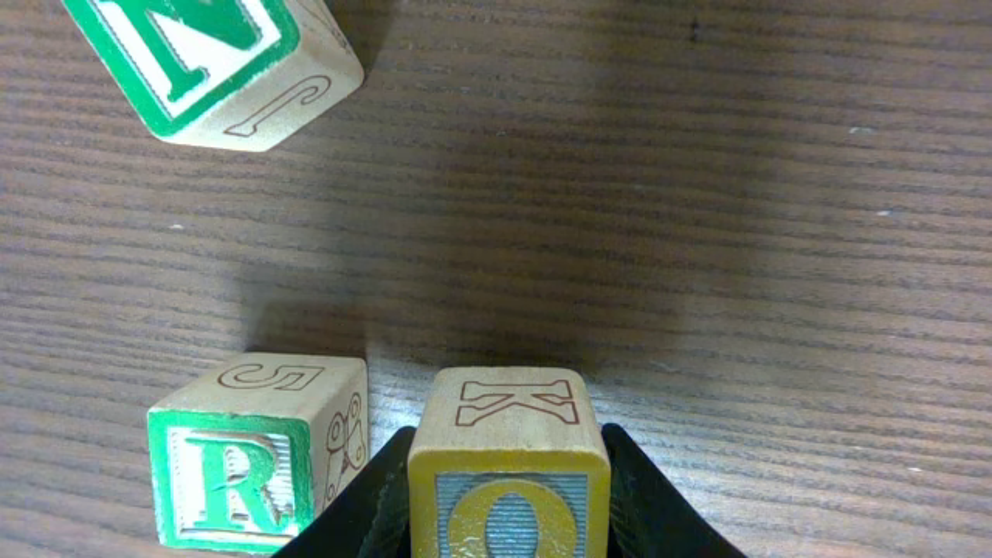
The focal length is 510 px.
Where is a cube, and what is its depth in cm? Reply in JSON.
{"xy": [233, 68], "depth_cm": 7.6}
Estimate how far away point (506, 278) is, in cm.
11.0
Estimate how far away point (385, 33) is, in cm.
10.2
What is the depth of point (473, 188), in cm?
10.7
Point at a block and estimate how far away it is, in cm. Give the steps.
Position in the image: (507, 467)
Edge pixels: (408, 462), (608, 462)
Size in the image = 608 - 408 = 200 px
True size ≈ 3.0 cm
Depth = focal length × true size / size in the image = 510 × 3.0 / 200 = 7.7 cm
